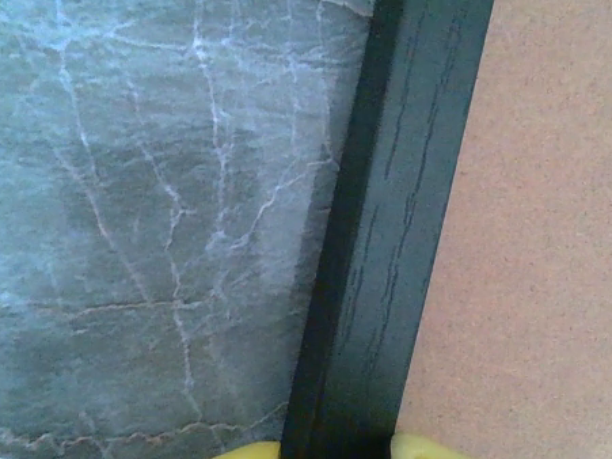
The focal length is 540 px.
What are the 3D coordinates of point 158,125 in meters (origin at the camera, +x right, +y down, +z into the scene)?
(-0.024, -0.017, 0.088)

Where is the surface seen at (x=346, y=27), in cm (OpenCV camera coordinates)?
(0.7, -3.5, 9.5)

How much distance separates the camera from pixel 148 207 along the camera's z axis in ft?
0.292

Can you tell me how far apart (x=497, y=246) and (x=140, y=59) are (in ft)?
0.237

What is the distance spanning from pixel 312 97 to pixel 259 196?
1.9cm

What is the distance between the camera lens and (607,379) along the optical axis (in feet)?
0.370

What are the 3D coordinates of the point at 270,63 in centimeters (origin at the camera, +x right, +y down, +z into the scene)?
(-0.6, -2.8, 9.2)

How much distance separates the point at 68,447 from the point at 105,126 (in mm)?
53

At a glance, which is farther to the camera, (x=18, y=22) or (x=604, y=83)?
(x=604, y=83)

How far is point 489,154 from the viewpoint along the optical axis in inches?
3.97

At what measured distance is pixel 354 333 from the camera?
0.277ft

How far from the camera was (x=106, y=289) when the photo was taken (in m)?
0.088

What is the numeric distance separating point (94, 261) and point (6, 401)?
1.04 inches

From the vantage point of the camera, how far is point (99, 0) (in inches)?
3.35

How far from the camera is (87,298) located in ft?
0.287

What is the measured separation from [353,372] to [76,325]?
0.150 feet

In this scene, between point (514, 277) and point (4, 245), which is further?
point (514, 277)

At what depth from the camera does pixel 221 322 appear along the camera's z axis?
0.093 meters

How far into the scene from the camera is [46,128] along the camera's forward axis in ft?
0.277
